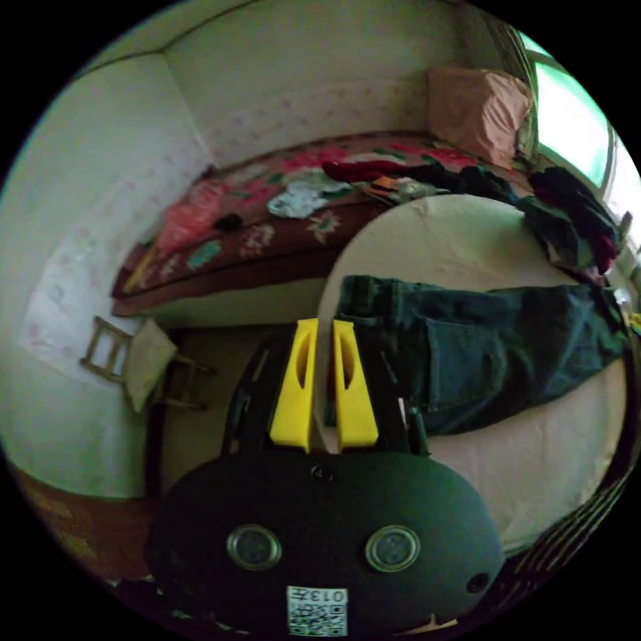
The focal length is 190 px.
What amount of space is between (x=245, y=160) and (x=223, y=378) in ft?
9.746

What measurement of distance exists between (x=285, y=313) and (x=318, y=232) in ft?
2.262

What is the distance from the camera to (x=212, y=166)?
2.217 m

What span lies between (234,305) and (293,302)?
430mm

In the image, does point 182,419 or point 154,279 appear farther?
point 182,419

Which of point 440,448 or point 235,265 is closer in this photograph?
point 440,448

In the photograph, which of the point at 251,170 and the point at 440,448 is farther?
the point at 251,170

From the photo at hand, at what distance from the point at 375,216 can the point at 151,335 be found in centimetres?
175.9

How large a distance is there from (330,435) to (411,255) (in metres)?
0.562

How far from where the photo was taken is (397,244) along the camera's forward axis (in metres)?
0.599

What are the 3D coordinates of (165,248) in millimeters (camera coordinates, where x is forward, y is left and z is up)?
(1165, 1195, 555)

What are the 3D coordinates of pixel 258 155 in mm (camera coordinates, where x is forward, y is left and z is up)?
(2145, 916, 2393)

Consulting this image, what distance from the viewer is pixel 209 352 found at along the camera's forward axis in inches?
72.80

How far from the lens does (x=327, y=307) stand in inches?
21.01

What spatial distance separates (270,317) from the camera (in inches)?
57.37

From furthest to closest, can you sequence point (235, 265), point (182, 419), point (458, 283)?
1. point (182, 419)
2. point (235, 265)
3. point (458, 283)

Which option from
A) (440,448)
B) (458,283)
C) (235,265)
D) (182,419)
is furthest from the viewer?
(182,419)

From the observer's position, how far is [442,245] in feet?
1.835

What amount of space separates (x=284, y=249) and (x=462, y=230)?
762 millimetres

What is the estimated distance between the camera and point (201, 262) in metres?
0.985

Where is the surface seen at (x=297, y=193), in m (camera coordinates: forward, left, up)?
(1.023, 0.140, 0.756)

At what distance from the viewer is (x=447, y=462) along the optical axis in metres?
0.282

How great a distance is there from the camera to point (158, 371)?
44.11 inches
